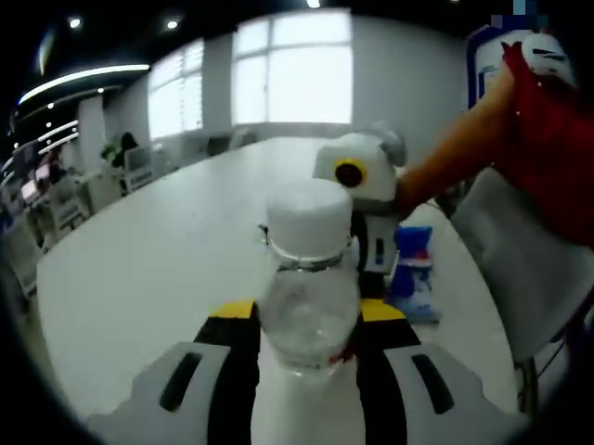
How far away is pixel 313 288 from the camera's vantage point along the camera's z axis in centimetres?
7.3

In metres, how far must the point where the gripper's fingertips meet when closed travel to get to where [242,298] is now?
0.157

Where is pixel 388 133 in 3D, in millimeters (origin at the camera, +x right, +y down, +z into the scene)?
(70, -71, 145)

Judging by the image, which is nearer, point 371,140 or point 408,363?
point 408,363

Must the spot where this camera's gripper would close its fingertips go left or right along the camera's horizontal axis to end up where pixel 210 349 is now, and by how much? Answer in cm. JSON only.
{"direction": "left", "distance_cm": 3.5}

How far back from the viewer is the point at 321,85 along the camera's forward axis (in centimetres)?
214.1

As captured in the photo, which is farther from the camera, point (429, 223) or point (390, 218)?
point (429, 223)

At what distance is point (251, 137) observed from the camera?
271.2 centimetres

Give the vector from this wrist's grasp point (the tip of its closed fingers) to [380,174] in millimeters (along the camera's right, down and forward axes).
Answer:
(60, -83, 18)

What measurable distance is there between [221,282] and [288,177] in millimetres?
523

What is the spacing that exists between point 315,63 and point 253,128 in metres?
1.299

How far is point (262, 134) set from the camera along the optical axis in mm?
2661

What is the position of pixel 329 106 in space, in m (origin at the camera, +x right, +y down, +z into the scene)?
(0.322, -1.440, 2.251)

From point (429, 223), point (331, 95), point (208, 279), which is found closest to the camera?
point (208, 279)

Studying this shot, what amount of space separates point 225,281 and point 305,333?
233 mm

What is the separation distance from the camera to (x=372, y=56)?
1.726 m

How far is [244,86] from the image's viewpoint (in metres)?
2.352

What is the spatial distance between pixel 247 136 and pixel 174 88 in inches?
78.83

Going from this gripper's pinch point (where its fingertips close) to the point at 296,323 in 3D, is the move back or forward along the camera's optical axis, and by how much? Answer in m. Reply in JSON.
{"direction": "back", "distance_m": 0.049}

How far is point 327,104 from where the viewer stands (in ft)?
7.377

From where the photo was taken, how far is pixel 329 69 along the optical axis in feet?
6.564

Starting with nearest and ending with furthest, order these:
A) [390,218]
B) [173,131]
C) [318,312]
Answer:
[318,312] < [390,218] < [173,131]

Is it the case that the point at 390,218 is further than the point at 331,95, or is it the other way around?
the point at 331,95

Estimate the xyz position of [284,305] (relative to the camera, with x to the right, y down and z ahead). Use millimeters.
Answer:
(-9, 37, 76)

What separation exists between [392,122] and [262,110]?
5.855 ft

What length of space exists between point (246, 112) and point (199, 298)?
2.952 meters

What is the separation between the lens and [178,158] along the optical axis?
202.8 centimetres
